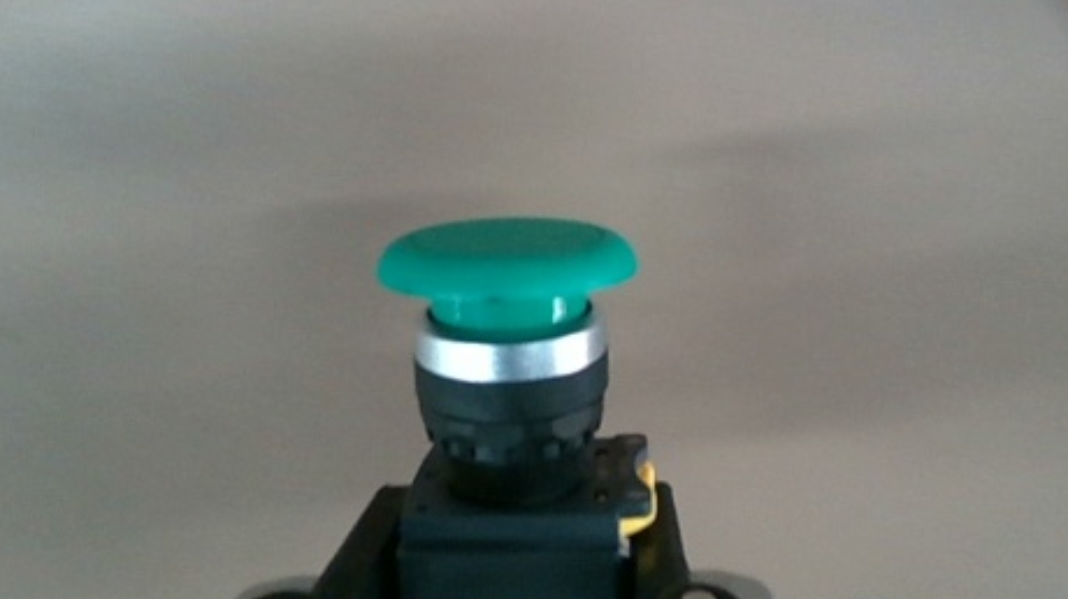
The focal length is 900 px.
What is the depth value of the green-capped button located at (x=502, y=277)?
around 12.5 centimeters
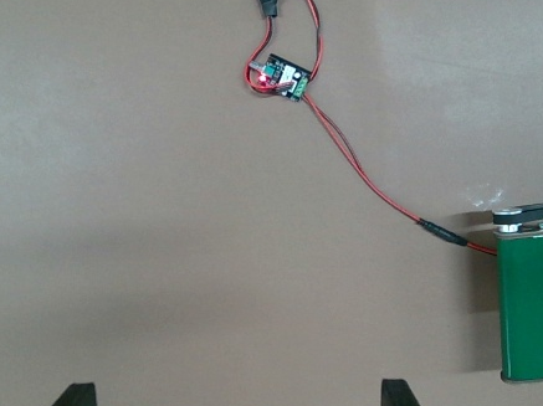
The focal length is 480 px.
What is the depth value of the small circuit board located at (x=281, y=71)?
around 51.4 centimeters
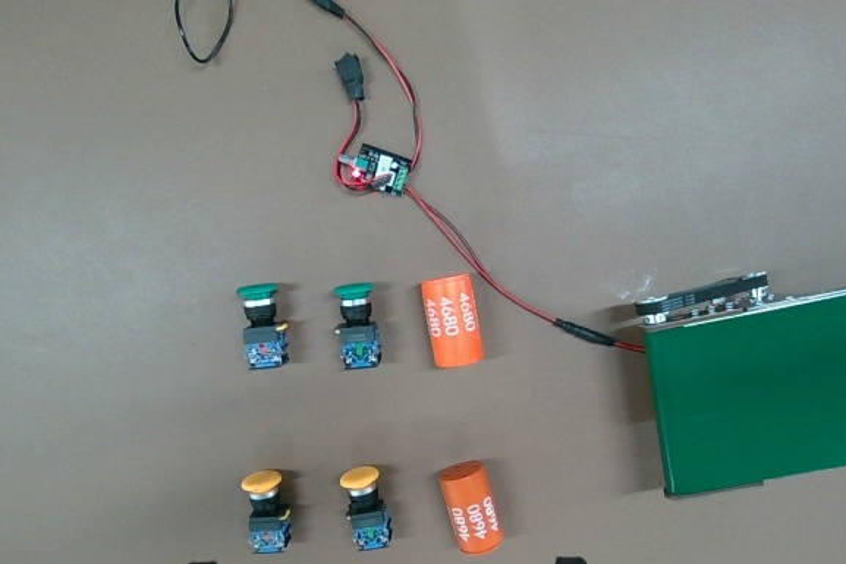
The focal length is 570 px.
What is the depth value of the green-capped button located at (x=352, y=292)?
around 51.6 centimeters
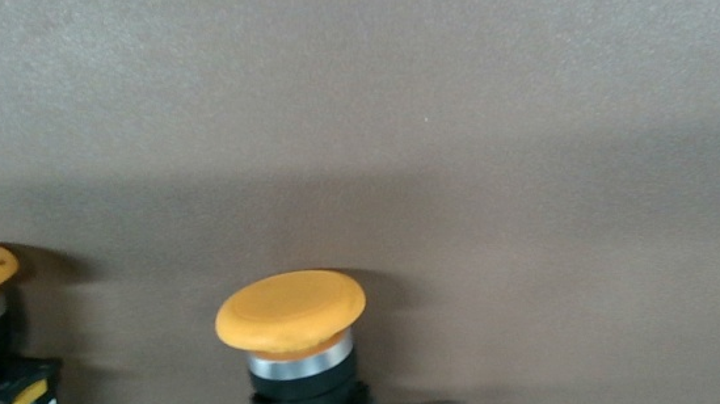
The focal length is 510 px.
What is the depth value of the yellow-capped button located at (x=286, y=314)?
around 12.5 centimeters
